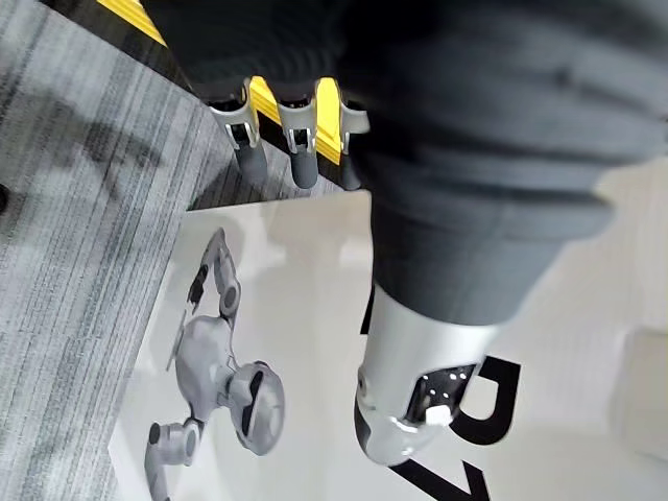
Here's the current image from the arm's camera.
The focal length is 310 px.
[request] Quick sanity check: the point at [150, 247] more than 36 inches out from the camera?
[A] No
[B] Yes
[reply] [A]
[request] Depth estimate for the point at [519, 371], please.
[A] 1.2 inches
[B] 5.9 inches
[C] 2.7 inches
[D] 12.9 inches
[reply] [B]
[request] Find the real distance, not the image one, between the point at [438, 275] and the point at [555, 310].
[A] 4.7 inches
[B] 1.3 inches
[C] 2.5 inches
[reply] [A]
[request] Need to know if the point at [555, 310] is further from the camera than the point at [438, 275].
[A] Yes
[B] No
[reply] [A]
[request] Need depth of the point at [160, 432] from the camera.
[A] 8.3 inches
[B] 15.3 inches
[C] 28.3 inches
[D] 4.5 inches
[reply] [B]
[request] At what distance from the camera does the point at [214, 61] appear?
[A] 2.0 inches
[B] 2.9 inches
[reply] [B]
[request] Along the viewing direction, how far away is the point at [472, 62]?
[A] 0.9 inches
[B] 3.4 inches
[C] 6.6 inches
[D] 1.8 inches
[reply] [D]
